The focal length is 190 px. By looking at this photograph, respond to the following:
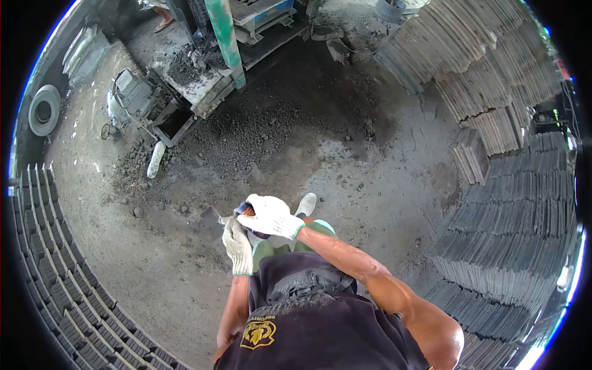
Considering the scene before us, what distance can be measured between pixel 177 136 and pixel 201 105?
35.6cm

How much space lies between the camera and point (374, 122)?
136.7 cm

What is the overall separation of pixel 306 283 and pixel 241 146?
1.07 meters

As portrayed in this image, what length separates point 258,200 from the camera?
1.418 ft

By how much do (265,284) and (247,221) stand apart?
0.19 metres

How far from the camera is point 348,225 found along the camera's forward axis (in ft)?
4.38

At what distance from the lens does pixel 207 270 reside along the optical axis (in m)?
1.21

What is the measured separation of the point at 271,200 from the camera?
1.439 ft

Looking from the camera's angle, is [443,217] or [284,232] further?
[443,217]

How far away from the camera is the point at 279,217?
1.353 feet

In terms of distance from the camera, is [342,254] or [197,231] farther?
[197,231]

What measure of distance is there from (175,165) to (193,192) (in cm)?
23.8

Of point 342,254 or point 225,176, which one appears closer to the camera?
point 342,254

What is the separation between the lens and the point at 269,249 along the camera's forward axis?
2.338ft

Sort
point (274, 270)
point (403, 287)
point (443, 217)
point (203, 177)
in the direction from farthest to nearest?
point (443, 217)
point (203, 177)
point (274, 270)
point (403, 287)

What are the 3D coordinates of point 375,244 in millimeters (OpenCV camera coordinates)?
(574, 428, 1324)

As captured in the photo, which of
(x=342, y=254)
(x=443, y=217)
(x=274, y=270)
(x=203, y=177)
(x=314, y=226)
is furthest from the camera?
(x=443, y=217)

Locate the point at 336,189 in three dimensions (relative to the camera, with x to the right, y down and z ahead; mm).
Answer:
(254, 10, 1322)

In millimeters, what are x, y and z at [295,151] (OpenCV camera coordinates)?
(-29, -247, 1286)

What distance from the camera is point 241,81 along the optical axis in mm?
1026

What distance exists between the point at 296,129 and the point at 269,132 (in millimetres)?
192

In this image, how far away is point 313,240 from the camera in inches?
15.64

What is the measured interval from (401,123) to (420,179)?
0.48 metres
